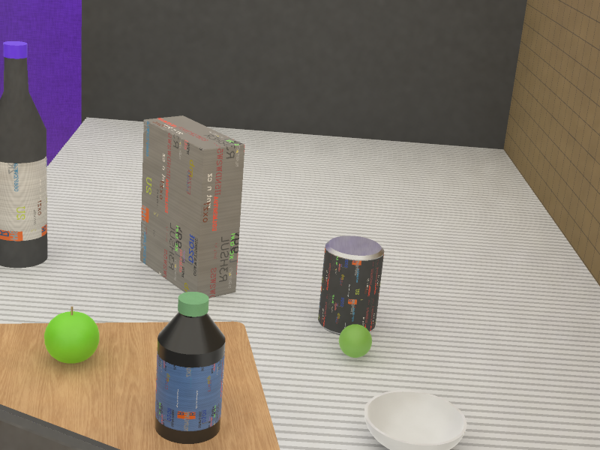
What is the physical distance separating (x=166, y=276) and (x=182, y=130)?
20.4cm

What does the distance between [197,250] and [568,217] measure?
682mm

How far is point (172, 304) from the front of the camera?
4.206ft

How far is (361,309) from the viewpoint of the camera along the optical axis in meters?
1.22

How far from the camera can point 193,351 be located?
0.95 metres

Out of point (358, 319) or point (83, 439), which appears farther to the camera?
point (358, 319)

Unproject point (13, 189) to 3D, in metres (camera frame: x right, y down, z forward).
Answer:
(-0.380, -0.047, 1.308)

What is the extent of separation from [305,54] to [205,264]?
88.5cm

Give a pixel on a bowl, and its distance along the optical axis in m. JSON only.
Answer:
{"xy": [414, 421], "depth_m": 1.048}

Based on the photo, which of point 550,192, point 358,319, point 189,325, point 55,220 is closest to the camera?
point 189,325

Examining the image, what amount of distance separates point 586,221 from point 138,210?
2.334 feet

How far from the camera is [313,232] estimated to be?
156.9 cm

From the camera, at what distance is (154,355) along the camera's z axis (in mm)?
1148

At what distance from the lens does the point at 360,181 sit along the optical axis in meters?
1.83

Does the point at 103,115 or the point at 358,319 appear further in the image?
the point at 103,115

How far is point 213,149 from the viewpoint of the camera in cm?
123.1

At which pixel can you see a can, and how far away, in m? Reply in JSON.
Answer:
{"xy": [350, 283], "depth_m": 1.206}

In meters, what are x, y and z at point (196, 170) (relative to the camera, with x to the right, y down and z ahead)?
(-0.130, -0.069, 1.243)

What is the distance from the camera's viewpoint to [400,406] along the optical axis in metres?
1.05

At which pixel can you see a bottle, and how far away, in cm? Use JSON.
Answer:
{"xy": [190, 373], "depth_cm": 95.6}
